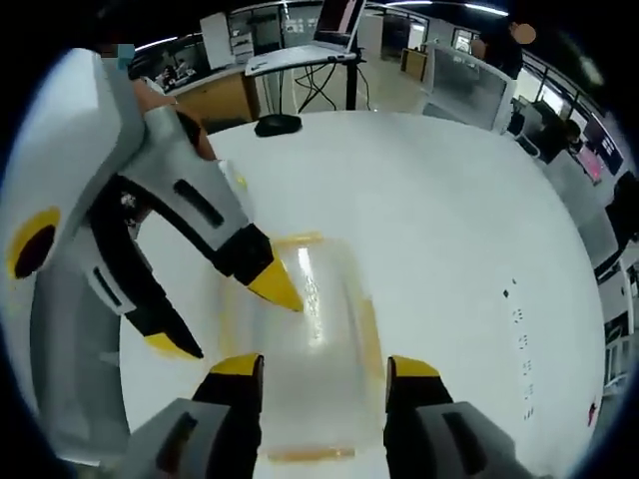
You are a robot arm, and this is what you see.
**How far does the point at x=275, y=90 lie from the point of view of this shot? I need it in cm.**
approx. 131.7 centimeters

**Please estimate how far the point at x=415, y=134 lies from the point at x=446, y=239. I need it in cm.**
approx. 28.6 centimeters

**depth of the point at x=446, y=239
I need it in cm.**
approx. 25.3 centimeters

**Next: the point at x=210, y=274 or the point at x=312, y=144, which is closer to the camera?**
the point at x=210, y=274

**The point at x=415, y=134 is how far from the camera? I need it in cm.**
approx. 38.4 centimeters

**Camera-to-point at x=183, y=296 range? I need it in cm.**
approx. 23.1 centimeters

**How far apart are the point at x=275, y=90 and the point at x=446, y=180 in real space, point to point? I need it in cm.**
approx. 169.5 centimeters

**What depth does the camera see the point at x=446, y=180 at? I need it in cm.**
approx. 30.9 centimeters

